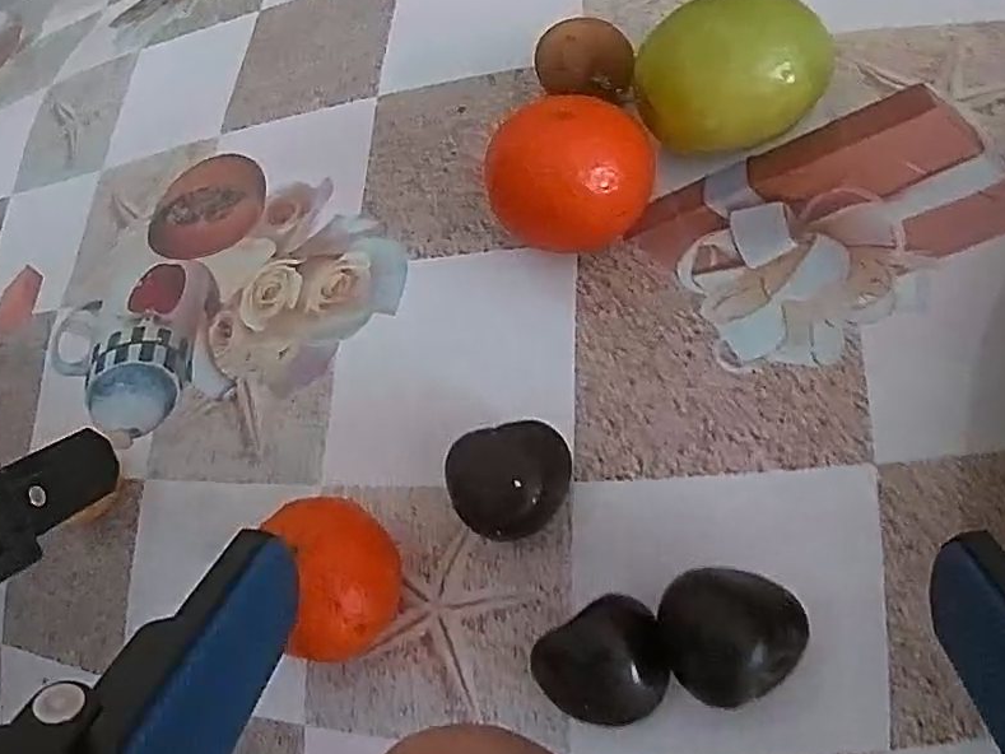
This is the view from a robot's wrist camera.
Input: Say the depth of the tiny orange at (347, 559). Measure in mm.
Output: 149
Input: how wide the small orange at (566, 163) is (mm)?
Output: 38
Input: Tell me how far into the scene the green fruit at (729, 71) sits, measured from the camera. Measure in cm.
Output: 17
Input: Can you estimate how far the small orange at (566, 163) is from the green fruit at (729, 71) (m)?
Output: 0.04
